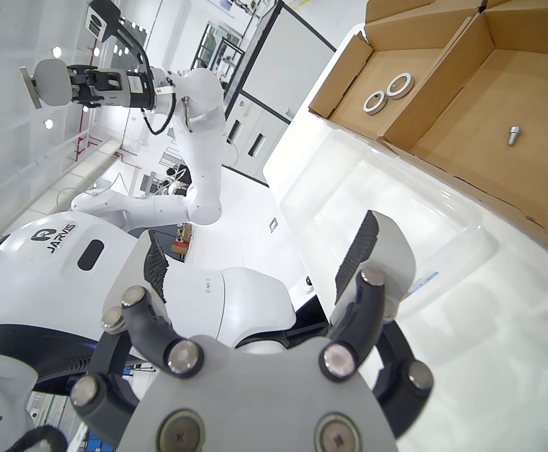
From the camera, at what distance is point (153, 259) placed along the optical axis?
0.104 metres

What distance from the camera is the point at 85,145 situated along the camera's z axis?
5.442m

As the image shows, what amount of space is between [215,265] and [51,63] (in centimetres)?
317.8

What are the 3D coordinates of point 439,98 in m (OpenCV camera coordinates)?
(0.276, -0.183, 0.297)

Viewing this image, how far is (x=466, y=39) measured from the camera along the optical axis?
0.825 feet

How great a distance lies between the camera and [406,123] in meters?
0.314

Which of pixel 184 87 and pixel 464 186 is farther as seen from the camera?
pixel 184 87

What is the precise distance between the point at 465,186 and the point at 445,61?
0.654ft

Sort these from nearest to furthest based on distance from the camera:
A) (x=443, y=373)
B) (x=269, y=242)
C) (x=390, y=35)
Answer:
(x=443, y=373), (x=390, y=35), (x=269, y=242)

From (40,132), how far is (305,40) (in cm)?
583.5

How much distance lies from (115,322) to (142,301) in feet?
0.034

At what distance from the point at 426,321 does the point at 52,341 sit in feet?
1.733

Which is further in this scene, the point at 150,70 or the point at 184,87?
the point at 184,87

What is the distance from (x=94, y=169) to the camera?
5.311m

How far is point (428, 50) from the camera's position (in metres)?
0.363

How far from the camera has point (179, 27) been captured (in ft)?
15.370

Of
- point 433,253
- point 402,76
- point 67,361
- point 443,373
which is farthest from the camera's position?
point 402,76

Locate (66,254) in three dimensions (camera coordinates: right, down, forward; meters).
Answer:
(-0.311, 0.062, 0.315)

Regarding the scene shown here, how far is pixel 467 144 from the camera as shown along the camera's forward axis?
0.870ft

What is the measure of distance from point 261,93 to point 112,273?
0.899 meters

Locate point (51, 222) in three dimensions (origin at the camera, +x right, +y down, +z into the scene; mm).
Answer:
(-372, 12, 348)

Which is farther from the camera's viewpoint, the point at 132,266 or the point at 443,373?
the point at 443,373

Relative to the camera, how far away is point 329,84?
548 millimetres
